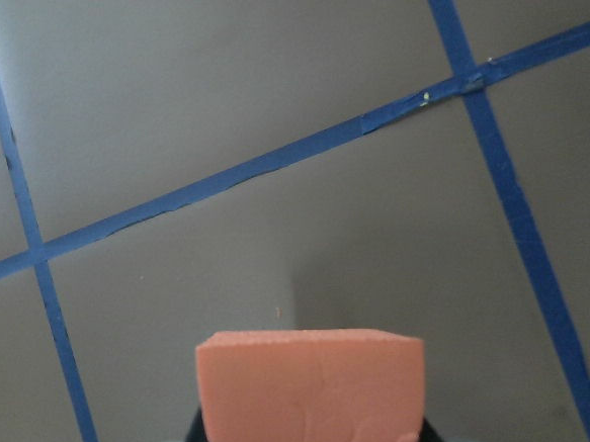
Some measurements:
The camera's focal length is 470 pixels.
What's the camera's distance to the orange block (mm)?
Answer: around 126 mm
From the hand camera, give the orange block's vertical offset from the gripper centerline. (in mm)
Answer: 17 mm up
